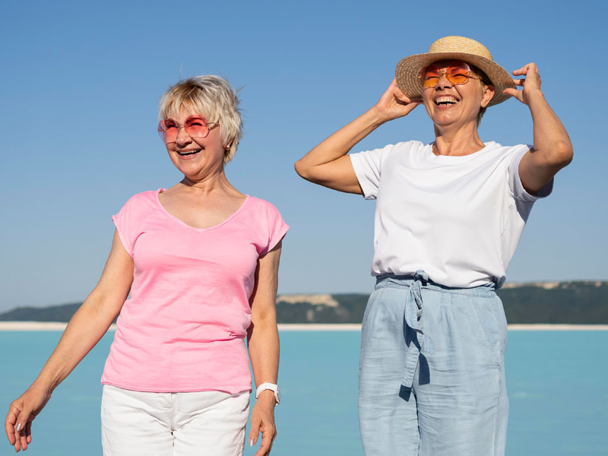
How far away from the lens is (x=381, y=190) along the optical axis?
2.33 m

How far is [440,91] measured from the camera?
232cm

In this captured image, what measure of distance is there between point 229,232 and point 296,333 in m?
28.4

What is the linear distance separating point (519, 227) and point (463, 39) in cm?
63

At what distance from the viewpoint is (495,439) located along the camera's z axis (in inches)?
80.4

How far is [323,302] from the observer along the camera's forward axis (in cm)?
3478

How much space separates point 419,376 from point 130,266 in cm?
90

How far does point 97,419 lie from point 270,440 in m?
6.67

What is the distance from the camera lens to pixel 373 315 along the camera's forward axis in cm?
218

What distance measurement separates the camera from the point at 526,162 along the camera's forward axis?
209 centimetres

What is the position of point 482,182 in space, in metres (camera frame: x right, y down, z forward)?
(0.52, -0.14, 2.15)

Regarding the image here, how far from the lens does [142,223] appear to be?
6.97 ft

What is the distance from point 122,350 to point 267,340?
428 millimetres

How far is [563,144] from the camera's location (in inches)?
79.4

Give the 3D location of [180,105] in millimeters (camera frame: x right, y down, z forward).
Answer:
(-366, -363, 2174)

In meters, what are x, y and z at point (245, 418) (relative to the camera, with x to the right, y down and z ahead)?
(-0.16, 0.53, 2.03)

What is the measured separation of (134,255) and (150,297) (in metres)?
0.13

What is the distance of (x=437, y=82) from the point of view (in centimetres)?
234
